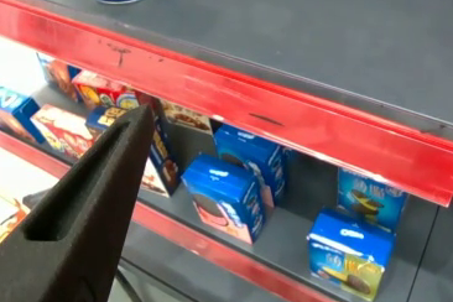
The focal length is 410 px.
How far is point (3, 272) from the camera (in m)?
0.067
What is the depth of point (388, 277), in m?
0.591
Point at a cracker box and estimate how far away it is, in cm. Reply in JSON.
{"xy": [352, 245], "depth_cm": 49.7}
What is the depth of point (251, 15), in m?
0.314
